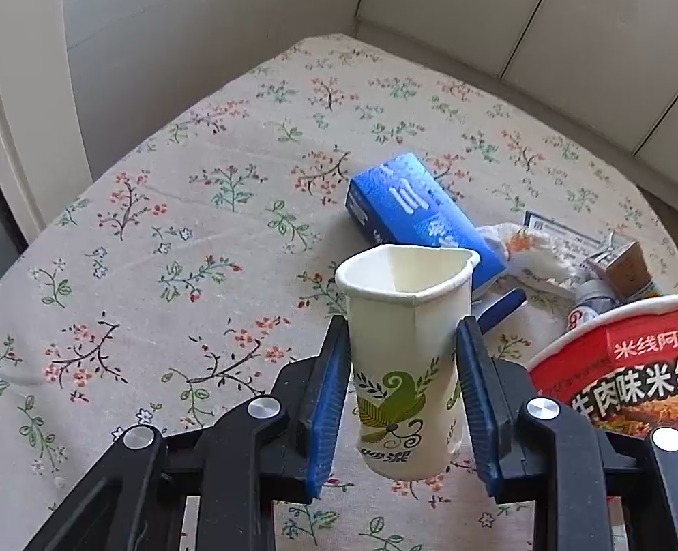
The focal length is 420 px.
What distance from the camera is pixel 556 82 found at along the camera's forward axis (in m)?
0.801

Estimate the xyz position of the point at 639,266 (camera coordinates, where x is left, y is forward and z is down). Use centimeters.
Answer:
(-20.4, 23.6, -0.1)

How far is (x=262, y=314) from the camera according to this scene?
0.248 metres

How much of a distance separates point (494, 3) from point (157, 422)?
95.3cm

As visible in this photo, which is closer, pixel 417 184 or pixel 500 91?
pixel 417 184

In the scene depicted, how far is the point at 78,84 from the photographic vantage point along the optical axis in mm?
338

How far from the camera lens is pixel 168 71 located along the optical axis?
457mm

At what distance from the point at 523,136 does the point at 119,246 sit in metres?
0.388

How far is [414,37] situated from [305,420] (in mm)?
1021

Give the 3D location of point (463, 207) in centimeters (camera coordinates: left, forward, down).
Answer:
(-9.8, 31.9, -5.3)

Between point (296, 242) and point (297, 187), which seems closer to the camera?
point (296, 242)

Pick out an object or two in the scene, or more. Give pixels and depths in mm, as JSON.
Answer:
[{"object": "paper cup", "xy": [407, 354], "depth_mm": 109}, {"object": "floral tablecloth", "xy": [148, 300], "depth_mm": 237}]

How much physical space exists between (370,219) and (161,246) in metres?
0.138

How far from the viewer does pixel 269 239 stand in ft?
0.914

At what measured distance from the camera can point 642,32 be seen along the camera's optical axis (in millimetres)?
608

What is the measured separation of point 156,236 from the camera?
0.262 m

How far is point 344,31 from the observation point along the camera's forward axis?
0.894 metres

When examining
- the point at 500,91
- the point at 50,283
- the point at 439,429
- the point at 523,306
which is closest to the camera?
the point at 439,429
